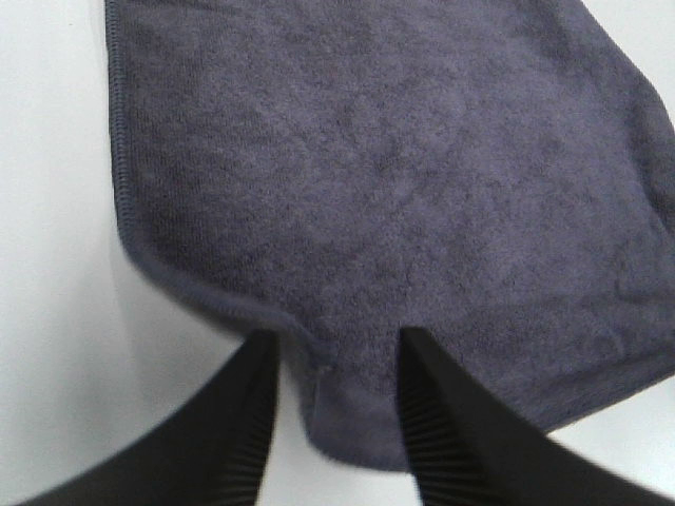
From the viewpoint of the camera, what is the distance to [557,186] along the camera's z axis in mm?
286

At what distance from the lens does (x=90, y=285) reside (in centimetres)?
18.0

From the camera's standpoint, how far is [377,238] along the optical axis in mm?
230

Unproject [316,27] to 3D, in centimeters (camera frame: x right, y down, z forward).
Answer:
(-0.9, -10.3, 26.6)

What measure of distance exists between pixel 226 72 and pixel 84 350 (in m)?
0.13

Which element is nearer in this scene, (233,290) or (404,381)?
(404,381)

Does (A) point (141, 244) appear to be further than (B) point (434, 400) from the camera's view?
Yes

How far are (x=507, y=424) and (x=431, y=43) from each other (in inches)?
10.04

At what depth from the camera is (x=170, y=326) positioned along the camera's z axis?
0.604ft

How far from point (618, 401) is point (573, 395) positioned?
0.096 feet

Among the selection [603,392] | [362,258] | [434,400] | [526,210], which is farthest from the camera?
[526,210]

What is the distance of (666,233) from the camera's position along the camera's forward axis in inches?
12.11

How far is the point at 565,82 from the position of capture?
1.066ft

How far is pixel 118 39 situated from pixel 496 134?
0.19 m

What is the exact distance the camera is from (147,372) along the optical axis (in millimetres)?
176

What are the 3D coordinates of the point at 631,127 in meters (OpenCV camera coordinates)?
(0.189, -0.066, 0.335)

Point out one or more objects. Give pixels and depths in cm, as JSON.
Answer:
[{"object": "towel", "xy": [369, 190], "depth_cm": 23.9}]

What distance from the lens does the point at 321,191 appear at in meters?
0.23
